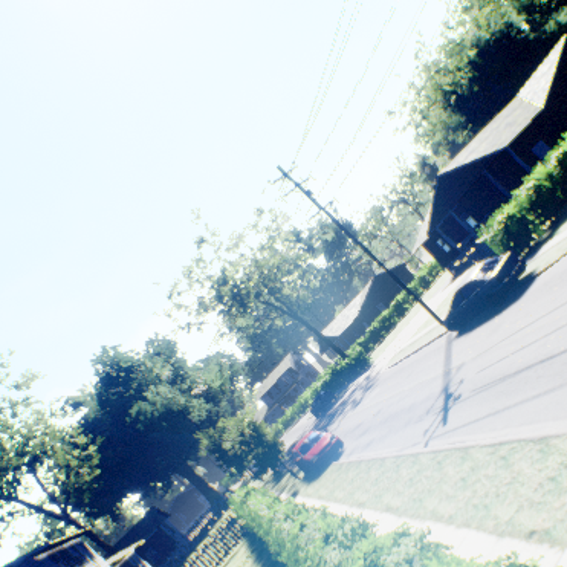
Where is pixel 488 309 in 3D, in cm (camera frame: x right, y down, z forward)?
(889, 118, 2023)

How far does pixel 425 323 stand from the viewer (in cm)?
3560

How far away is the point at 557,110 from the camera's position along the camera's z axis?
104 feet

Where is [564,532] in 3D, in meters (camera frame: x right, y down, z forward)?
(3.39, 2.99, 5.11)

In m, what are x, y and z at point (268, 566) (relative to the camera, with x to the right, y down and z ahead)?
(-0.55, 10.36, 16.64)

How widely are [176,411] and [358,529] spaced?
62740mm

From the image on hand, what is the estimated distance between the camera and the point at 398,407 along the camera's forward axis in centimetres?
1969

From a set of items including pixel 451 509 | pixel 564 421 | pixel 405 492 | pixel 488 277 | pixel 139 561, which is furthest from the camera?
pixel 139 561

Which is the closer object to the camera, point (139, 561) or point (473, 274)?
point (473, 274)

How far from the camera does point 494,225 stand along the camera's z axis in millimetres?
22713

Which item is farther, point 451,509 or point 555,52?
point 555,52

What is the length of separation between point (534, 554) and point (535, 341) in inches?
298

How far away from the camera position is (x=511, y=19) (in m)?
65.1

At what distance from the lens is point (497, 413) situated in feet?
33.3

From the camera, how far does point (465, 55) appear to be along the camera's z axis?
211 feet

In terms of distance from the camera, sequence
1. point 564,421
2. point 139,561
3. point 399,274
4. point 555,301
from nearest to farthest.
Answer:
point 564,421, point 555,301, point 139,561, point 399,274

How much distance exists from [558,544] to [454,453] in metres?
5.10

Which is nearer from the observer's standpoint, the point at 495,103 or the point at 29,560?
the point at 29,560

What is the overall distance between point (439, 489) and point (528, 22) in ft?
240

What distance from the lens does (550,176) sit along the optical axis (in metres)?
24.5

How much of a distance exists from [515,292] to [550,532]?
1452 centimetres

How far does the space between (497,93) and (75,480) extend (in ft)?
218

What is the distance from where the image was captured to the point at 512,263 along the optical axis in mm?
18437
